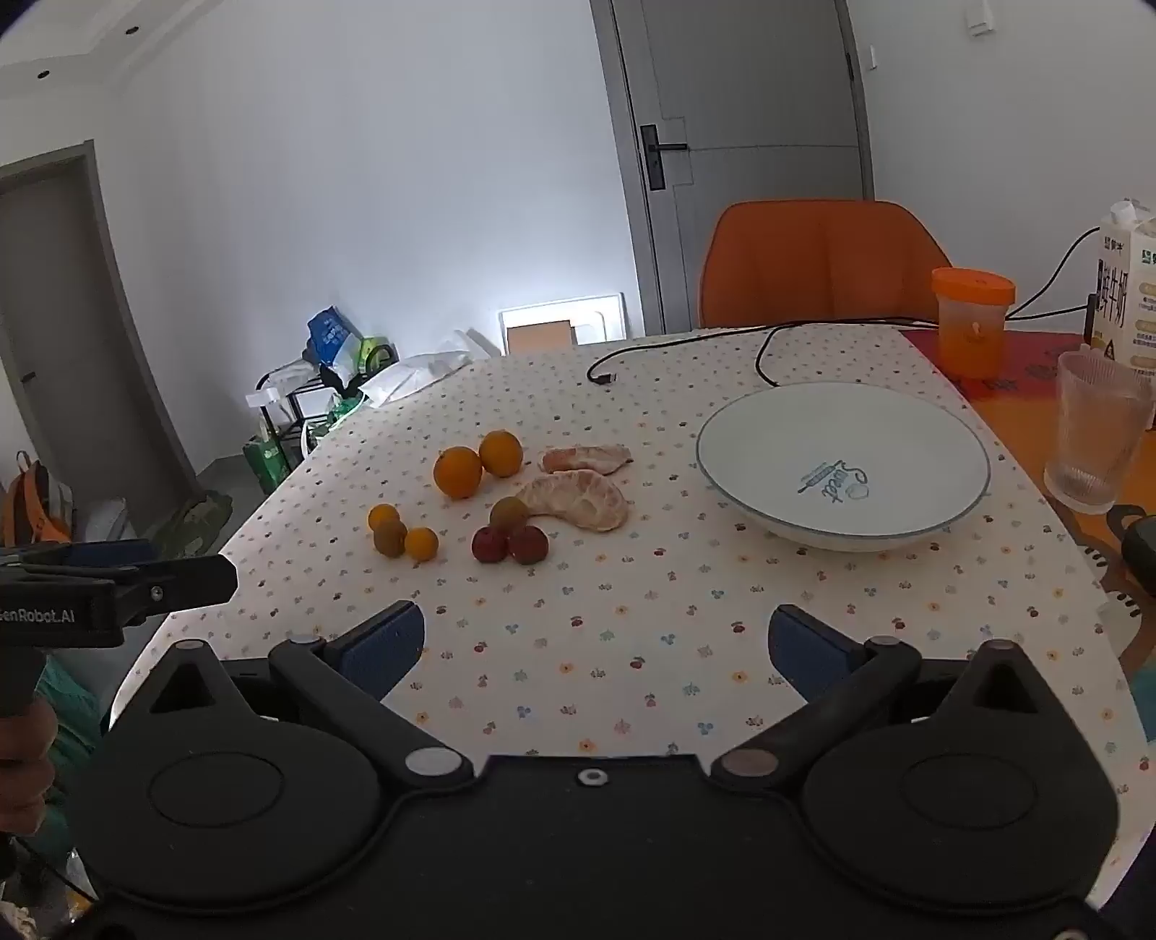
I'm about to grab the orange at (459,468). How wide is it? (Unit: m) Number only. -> 0.038
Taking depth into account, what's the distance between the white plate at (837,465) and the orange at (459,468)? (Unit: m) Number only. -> 0.288
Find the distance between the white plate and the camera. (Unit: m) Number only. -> 0.371
